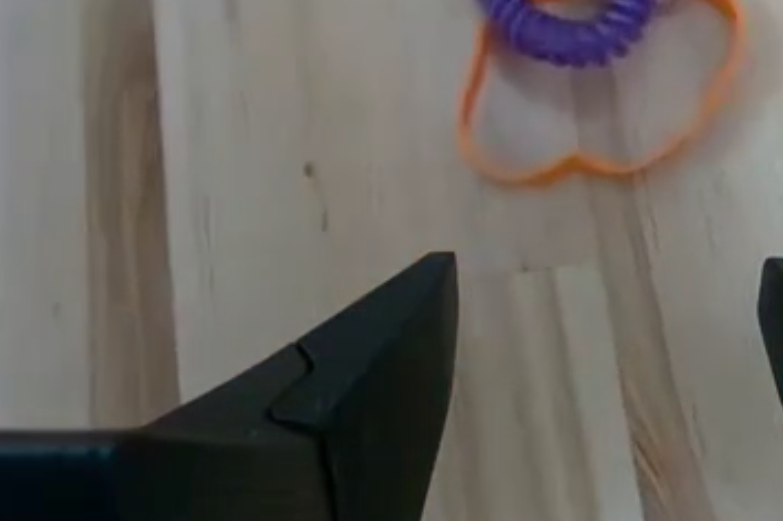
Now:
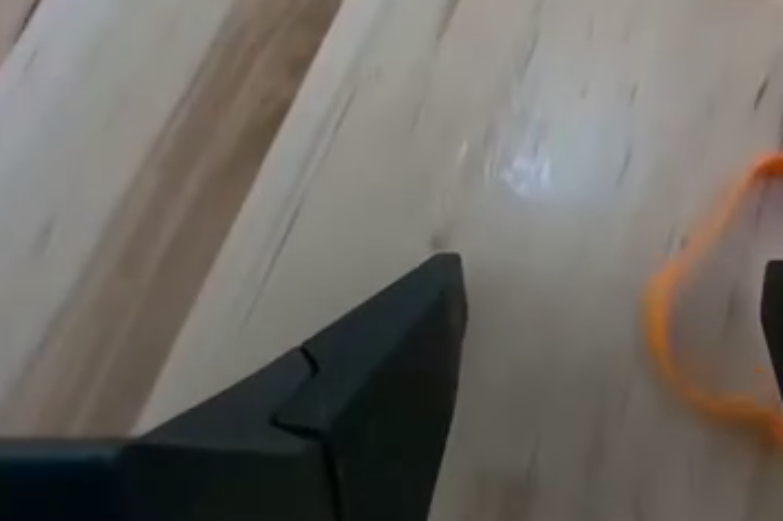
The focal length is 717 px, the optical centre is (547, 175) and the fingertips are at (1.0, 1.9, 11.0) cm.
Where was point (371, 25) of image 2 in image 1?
[185, 57]
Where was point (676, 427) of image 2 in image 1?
[518, 200]
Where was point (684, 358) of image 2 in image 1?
[503, 162]
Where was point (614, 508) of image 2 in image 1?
[507, 267]
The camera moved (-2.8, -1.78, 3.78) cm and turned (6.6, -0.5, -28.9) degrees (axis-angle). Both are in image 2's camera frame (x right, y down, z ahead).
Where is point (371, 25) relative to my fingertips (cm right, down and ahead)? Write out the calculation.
Same point in image 1: (185, 57)
Lens distortion: small
With the camera's turn undone = (185, 57) rotated by (-6.6, 0.5, 28.9) degrees = (281, -16)
Shift in x = 281 − 371 = -90 px
Pixels from centre = 281 − 547 = -266 px
Depth = (focal length × move right − pixels from centre × move ahead) / shift = (717 × (-2.8) − (-266) × 3.78) / (-90) = (-2007.6 − (-1005.48)) / (-90) = -1002.12 / (-90) = 11.1 cm
Right of the camera = (x − centre x) × depth / focal length = (371 − 547) × 11.1 / 717 = -2.7 cm
Down from the camera = (y − centre y) × depth / focal length = (25 − 175) × 11.1 / 717 = -2.3 cm
Offset = (right, down, depth) − fingertips = (-2.7, -2.3, 11.1) − (1.0, 1.9, 11.0) = (-3.7, -4.2, 0.1) cm
Would the fingertips close on that exact spot? no
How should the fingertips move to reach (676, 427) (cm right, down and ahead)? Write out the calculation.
Same point in image 1: (518, 200)
Lens distortion: small
With the camera's turn undone = (518, 200) rotated by (-6.6, 0.5, 28.9) degrees = (495, 264)
Shift in x = 495 − 676 = -181 px
Pixels from centre = 495 − 547 = -52 px
Depth = (focal length × move right − pixels from centre × move ahead) / shift = (717 × (-2.8) − (-52) × 3.78) / (-181) = (-2007.6 − (-196.56)) / (-181) = -1811.04 / (-181) = 10.0 cm
Right of the camera = (x − centre x) × depth / focal length = (676 − 547) × 10.0 / 717 = 1.8 cm
Down from the camera = (y − centre y) × depth / focal length = (427 − 175) × 10.0 / 717 = 3.5 cm
Offset = (right, down, depth) − fingertips = (1.8, 3.5, 10.0) − (1.0, 1.9, 11.0) = (0.8, 1.6, -1.0) cm
Would the fingertips close on that exact spot? maybe
